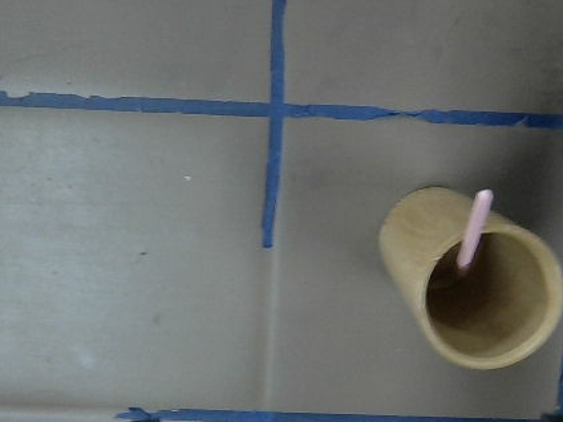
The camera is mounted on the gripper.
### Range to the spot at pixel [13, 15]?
Roughly 42.9 centimetres.

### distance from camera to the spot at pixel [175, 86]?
Roughly 43.7 centimetres.

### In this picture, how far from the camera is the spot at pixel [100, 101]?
Roughly 44.0 centimetres.

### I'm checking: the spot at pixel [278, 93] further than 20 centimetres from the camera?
Yes.

